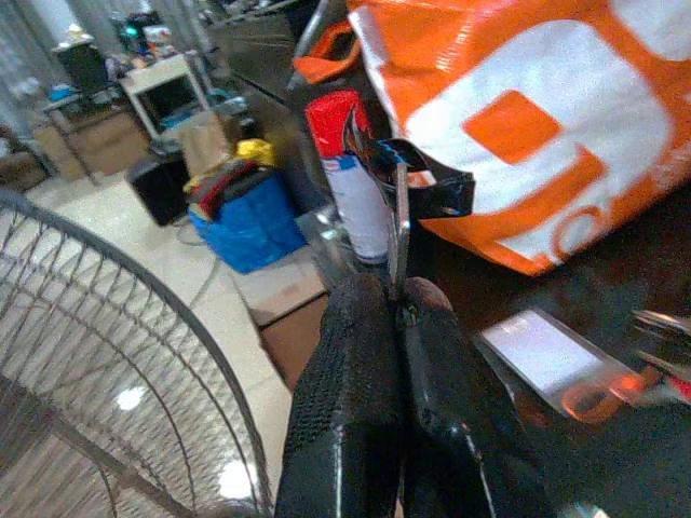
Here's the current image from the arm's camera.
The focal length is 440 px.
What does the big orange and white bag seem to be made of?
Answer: Glossy plastic
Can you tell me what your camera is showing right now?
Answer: My dark gripper is holding a thin item with a torn black piece at its tip, above a cluttered dark surface with a large shopping bag and a can, while a wire fan guard and a messy tiled room show to the left.
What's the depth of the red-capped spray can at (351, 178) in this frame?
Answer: The camera is 17.7 in from the red-capped spray can at (351, 178).
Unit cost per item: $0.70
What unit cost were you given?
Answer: $0.70 per item
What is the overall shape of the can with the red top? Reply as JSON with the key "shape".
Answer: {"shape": "cylindrical"}
